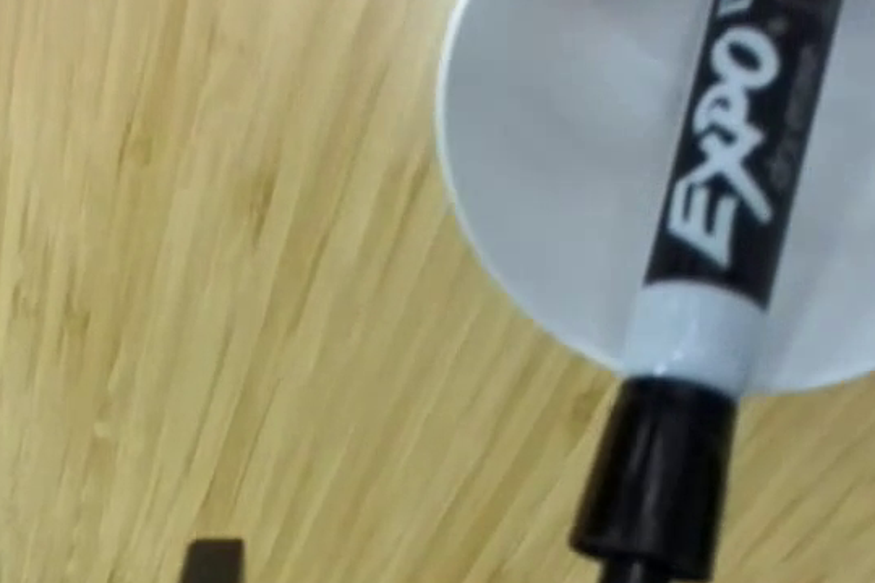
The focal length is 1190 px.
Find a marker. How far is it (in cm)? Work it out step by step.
Pixel: (650, 514)
Endpoints: (661, 212), (782, 240)
Apparent size = sqrt((782 - 661)^2 + (240 - 212)^2) = 124 px
Actual size ≈ 1.5 cm
Distance from the camera = focal length * actual size / apparent size = 1190 * 1.5 / 124 = 14.4 cm
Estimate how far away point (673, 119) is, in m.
0.16
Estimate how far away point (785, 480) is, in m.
0.26
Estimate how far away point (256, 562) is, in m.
0.35
